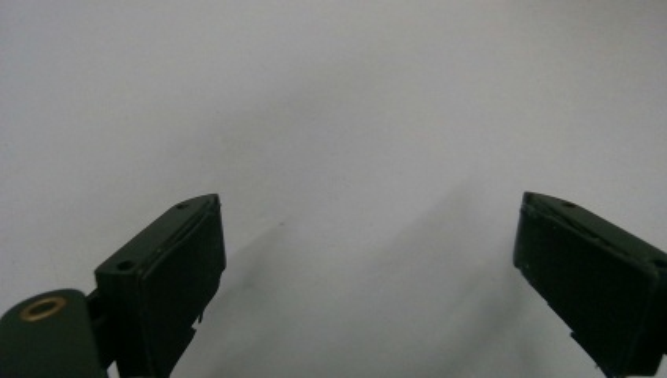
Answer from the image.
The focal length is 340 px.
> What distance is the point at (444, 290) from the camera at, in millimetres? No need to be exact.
Roughly 109 millimeters
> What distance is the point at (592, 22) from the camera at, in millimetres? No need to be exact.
Roughly 160 millimeters
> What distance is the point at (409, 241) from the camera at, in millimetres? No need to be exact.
Roughly 117 millimeters
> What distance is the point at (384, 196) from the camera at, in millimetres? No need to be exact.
Roughly 124 millimeters
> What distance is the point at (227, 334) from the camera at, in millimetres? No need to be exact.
Roughly 106 millimeters
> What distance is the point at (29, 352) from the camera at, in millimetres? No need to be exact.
Roughly 49 millimeters
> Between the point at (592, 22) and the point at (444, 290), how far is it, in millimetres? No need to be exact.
Roughly 150 millimeters
